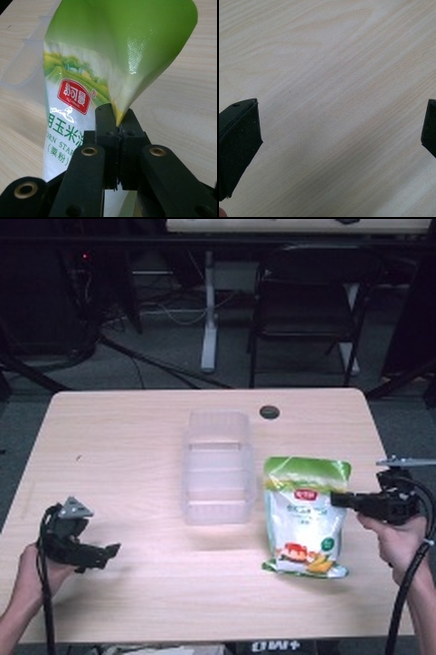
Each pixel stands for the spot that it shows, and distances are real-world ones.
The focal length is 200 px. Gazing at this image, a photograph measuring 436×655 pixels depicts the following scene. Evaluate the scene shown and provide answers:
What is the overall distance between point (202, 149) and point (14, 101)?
0.305 metres

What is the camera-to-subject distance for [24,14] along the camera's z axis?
0.512 metres

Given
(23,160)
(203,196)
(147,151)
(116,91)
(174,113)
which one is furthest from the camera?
(23,160)

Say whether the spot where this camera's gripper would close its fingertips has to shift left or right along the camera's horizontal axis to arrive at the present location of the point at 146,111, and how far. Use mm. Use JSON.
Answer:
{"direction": "right", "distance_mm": 44}

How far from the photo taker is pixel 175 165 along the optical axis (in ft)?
0.218

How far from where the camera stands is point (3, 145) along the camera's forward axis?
0.301 m

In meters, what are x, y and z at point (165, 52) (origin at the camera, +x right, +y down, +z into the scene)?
(0.024, -0.024, 0.085)

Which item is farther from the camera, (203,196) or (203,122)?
(203,122)

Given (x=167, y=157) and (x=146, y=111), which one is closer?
(x=167, y=157)

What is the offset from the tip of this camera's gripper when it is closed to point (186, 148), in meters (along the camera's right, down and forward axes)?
(0.076, 0.031, 0.086)

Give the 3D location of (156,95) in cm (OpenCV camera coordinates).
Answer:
(5.6, -1.6, 24.0)

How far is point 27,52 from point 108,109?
282mm

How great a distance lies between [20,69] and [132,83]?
29.7 cm

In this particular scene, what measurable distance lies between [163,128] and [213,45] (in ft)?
0.396

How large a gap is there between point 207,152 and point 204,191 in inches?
5.98

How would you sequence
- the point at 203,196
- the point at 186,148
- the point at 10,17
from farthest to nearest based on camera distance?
the point at 10,17 → the point at 186,148 → the point at 203,196

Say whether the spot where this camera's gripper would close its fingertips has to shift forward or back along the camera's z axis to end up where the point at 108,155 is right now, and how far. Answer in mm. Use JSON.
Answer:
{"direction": "back", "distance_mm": 31}

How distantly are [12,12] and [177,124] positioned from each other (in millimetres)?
578

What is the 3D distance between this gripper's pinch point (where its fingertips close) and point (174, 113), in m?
0.129

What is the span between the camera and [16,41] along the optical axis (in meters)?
0.454

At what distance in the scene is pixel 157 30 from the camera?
83 mm

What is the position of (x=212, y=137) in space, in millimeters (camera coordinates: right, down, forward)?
(99, 27, 195)

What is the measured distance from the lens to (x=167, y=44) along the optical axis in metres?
0.084

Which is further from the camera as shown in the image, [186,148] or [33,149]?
[33,149]

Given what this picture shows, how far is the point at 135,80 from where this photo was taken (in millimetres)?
88

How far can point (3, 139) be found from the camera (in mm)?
309

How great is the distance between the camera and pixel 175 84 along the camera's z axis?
0.237m
